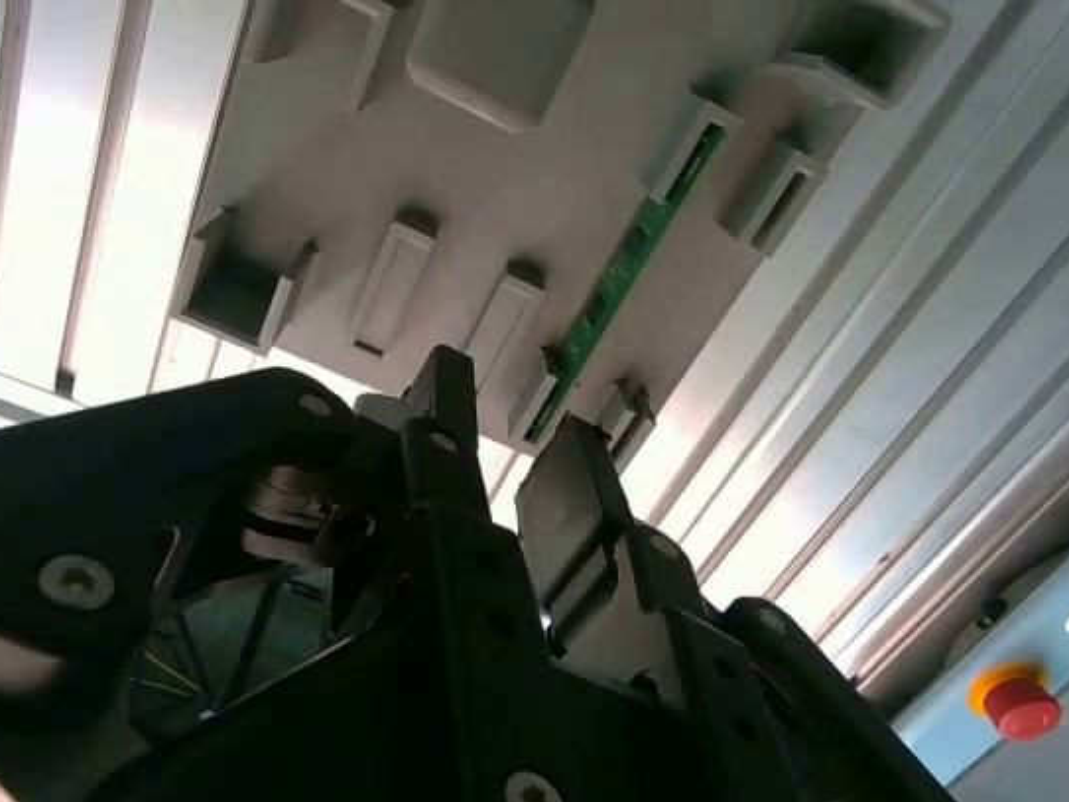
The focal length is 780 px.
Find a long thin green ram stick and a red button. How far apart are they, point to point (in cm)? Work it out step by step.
Long thin green ram stick: at (650, 225), depth ≈ 28.4 cm
Red button: at (1022, 710), depth ≈ 35.6 cm
Difference in the image plane ≈ 27.7 cm
Depth difference = 35.6 − 28.4 = 7.2 cm
Straight-line distance = √(difference in the image plane² + depth difference²) = √(27.7² + 7.2²) = 28.6 cm
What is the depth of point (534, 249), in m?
0.305
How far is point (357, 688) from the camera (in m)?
0.078
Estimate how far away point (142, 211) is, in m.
0.309
